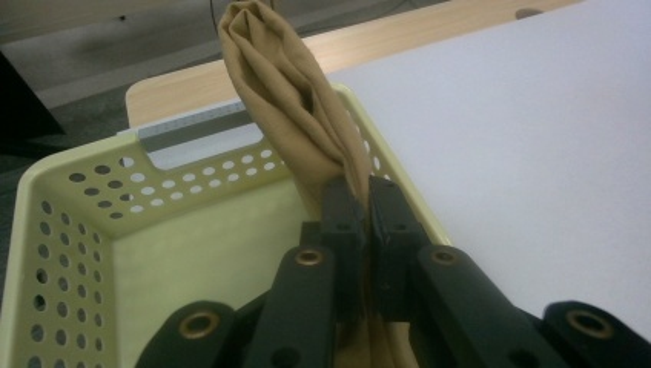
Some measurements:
**Now determine: the cloth at column 284, row 98 or the spot at column 247, row 272, which is farther from the camera?**
spot at column 247, row 272

**So how far away from us is the spot at column 111, row 62 in this picture, in centimeters? No need to be exact.**
131

**Could you check if the spot at column 194, row 256 is closer to the camera than 40 centimeters? Write 1 for yes and 0 for no.**
1

**In three-dimensional space, how far apart are the cloth at column 284, row 98 and the spot at column 247, row 272, in centimeters? No need to be exact.**
17

**In this image, which is closer: the spot at column 467, row 226 or the spot at column 398, row 213?**
spot at column 398, row 213

**Give the depth of the spot at column 137, row 318 relative to the camera. Give it in centimeters. No need to be exact.**
22

**Guess how far the spot at column 548, row 49 is from the lens. Give it in centimeters. No need to be exact.**
39

**distance the spot at column 398, row 213 and the spot at column 137, row 318
Give it in centimeters. No need to be exact.**
22

